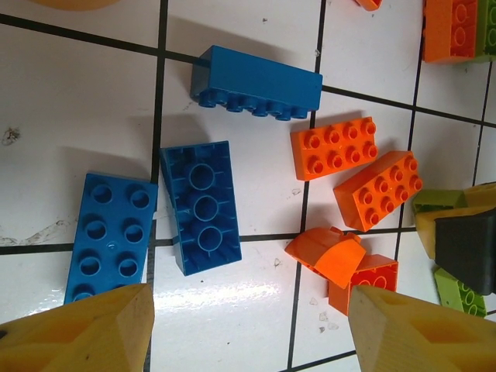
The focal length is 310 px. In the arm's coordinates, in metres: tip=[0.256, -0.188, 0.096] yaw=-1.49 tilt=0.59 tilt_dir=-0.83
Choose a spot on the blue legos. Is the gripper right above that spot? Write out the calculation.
Blue legos: pixel (205, 205)
Spot straight below the gripper: (186, 243)
Offset right in the picture: about 0.011 m
Offset up in the picture: about 0.018 m
Picture right, in the arm's axes = (cos(yaw), sin(yaw)) = (cos(-1.49), sin(-1.49)) = (0.081, -0.997)
Picture up, in the arm's axes = (-sin(yaw), cos(yaw)) = (0.997, 0.081)
Move = offset right * picture right + offset up * picture up = 0.011 * (0.081, -0.997) + 0.018 * (0.997, 0.081) = (0.019, -0.010) m
Goal = tip + move = (0.256, -0.188) + (0.019, -0.010) = (0.275, -0.198) m
Distance to move = sqrt(0.019^2 + (-0.010)^2) = 0.021 m
Lined up (within 0.02 m)? 0.021 >= 0.02, so no
